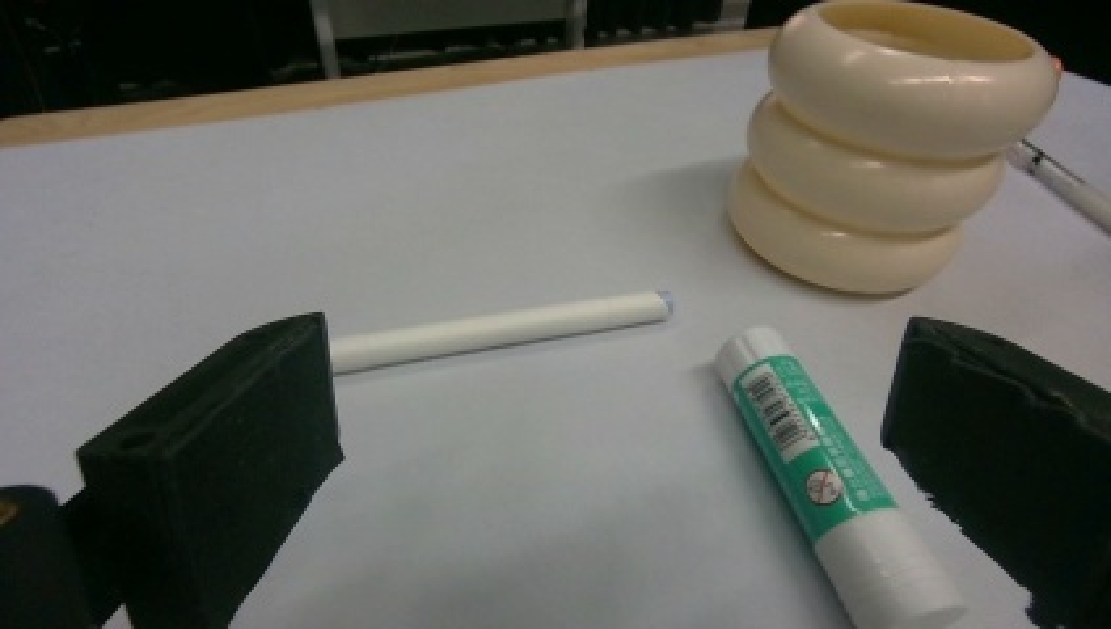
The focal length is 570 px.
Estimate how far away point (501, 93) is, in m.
0.397
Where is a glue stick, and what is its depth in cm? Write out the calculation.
Location: (897, 593)
Endpoints: (795, 511), (867, 463)
Apparent size = sqrt((867 - 795)^2 + (511 - 463)^2) = 87 px
Physical size ≈ 2.4 cm
Distance = focal length * physical size / apparent size = 570 * 2.4 / 87 = 15.7 cm
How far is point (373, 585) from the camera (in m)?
0.153
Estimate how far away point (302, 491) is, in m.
0.079
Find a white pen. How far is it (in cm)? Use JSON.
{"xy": [1028, 158], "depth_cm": 35.1}
